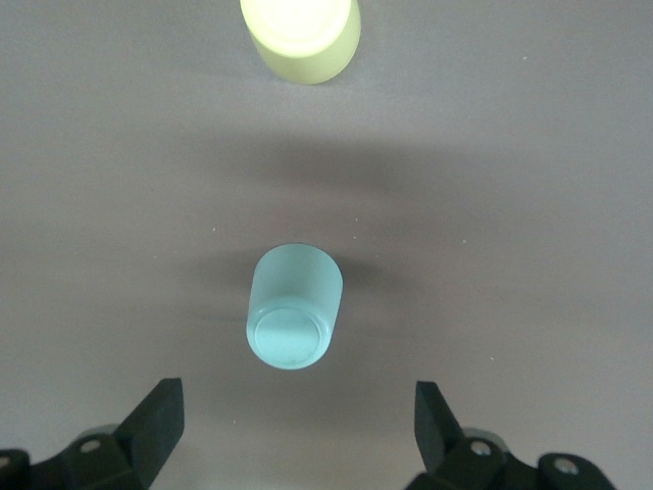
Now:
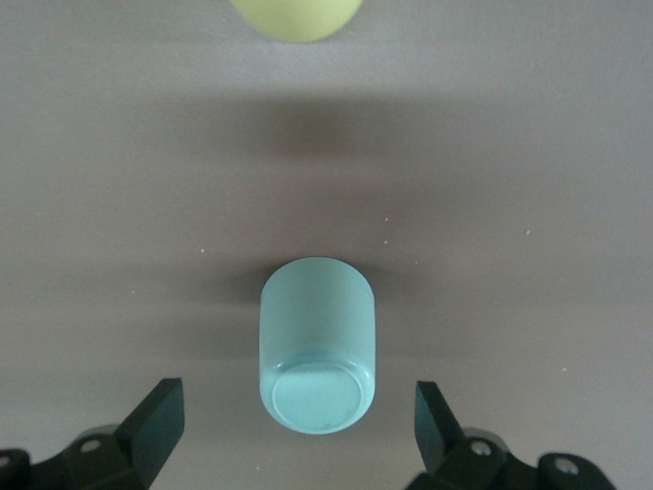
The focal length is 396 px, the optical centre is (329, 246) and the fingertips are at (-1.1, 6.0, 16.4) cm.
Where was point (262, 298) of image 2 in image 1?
[256, 267]
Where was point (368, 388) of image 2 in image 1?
[326, 334]
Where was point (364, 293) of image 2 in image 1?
[334, 271]
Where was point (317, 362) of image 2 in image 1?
[290, 310]
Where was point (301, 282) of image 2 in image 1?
[288, 258]
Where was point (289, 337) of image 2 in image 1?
[272, 292]
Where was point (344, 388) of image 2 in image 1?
[308, 332]
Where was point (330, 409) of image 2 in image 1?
[296, 348]
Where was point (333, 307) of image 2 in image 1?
[308, 277]
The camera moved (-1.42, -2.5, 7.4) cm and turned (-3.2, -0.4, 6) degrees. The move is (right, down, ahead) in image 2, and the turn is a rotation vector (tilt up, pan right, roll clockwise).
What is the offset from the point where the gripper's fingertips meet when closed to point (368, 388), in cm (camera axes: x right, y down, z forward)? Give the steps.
Same point in image 1: (326, 334)
Lens distortion: small
With the camera's turn undone = (326, 334) rotated by (3.2, 0.4, -6) degrees = (337, 311)
Shift in y = 311 - 388 = -77 px
Pixels from centre = 311 - 246 = 65 px
Depth = (focal length * move down - pixels from centre * move ahead) / shift = (396 * (-2.5) - 65 * 7.4) / (-77) = (-990 - 481) / (-77) = -1471 / (-77) = 19.1 cm
Right of the camera = (x - centre x) * depth / focal length = (368 - 329) * 19.1 / 396 = 1.9 cm
Down from the camera = (y - centre y) * depth / focal length = (388 - 246) * 19.1 / 396 = 6.8 cm
Offset = (right, down, depth) - fingertips = (1.9, 6.8, 19.1) - (-1.1, 6.0, 16.4) = (3.0, 0.8, 2.7) cm
Between the fingers? no
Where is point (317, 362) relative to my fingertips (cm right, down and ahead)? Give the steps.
Same point in image 1: (290, 310)
Lens distortion: small
With the camera's turn undone = (290, 310) rotated by (3.2, 0.4, -6) degrees = (299, 291)
Shift in y = 291 - 362 = -71 px
Pixels from centre = 291 - 246 = 45 px
Depth = (focal length * move down - pixels from centre * move ahead) / shift = (396 * (-2.5) - 45 * 7.4) / (-71) = (-990 - 333) / (-71) = -1323 / (-71) = 18.6 cm
Right of the camera = (x - centre x) * depth / focal length = (317 - 329) * 18.6 / 396 = -0.6 cm
Down from the camera = (y - centre y) * depth / focal length = (362 - 246) * 18.6 / 396 = 5.4 cm
Offset = (right, down, depth) - fingertips = (-0.6, 5.4, 18.6) - (-1.1, 6.0, 16.4) = (0.5, -0.6, 2.2) cm
Between the fingers? no
